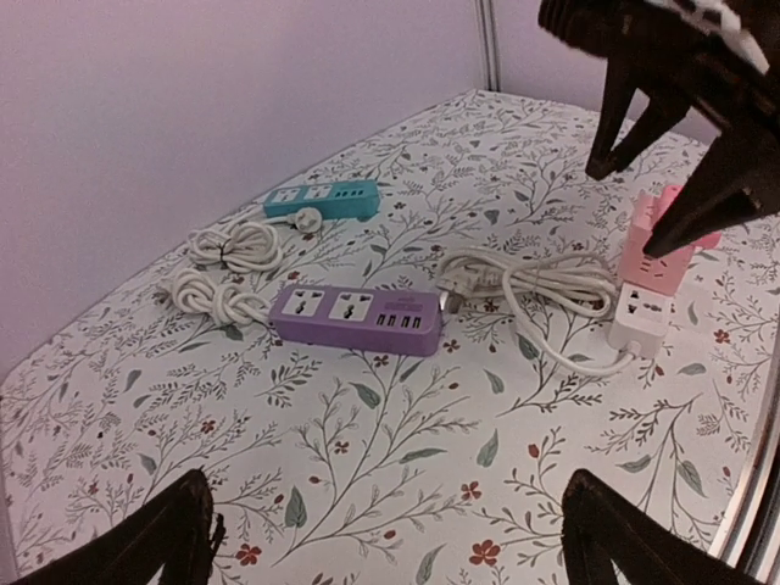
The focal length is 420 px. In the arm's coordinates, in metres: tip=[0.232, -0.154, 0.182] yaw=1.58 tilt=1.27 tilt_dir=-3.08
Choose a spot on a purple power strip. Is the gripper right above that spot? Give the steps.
Purple power strip: pixel (394, 322)
Where the gripper would land: below the image
Offset right in the image ≈ -0.019 m
Offset up in the image ≈ 0.206 m
Image right, in the arm's axes = (cos(yaw), sin(yaw)) = (cos(1.58), sin(1.58)) = (-0.009, 1.000)
Image up, in the arm's axes = (-sin(yaw), cos(yaw)) = (-1.000, -0.009)
Move = offset right · image right + offset up · image up = -0.019 · (-0.009, 1.000) + 0.206 · (-1.000, -0.009) = (-0.206, -0.021) m
Target = tip + move = (0.232, -0.154) + (-0.206, -0.021) = (0.026, -0.175) m
Distance to move = √((-0.206)² + (-0.021)²) = 0.207 m
Lined up (within 0.02 m)? 0.207 ≥ 0.02, so no
